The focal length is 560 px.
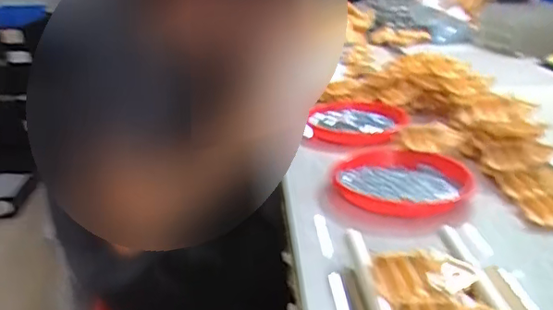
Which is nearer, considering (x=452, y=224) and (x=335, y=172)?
(x=452, y=224)

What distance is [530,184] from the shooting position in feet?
2.591

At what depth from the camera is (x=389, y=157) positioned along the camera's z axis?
905mm

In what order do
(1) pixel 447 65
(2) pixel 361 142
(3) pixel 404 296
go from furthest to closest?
1. (1) pixel 447 65
2. (2) pixel 361 142
3. (3) pixel 404 296

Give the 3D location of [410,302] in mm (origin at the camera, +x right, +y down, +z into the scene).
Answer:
(124, 137, 522)

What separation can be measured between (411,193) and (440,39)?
3.884 ft

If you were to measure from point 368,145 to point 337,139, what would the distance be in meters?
0.064

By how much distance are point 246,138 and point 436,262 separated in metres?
0.904

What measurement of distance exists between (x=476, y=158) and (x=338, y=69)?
65.1cm

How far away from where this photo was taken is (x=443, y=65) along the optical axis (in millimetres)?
1138

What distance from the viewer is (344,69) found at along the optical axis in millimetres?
1528

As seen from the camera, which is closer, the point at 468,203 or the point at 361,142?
the point at 468,203

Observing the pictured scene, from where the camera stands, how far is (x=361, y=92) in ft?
4.010

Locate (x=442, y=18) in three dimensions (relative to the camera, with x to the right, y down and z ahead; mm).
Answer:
(580, -476, 1964)

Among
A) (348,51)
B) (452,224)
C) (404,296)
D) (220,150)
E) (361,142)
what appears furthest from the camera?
(348,51)

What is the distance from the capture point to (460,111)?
1.004m

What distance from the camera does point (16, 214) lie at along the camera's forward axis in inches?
95.76

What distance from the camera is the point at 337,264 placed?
0.622 metres

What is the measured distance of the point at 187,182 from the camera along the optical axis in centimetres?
149.5

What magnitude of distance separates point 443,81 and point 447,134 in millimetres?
259

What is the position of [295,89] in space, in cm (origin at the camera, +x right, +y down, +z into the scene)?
(4.8, -16.6, 141.4)

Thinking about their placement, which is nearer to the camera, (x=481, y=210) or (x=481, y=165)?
(x=481, y=210)

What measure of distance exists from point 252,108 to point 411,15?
35.65 inches
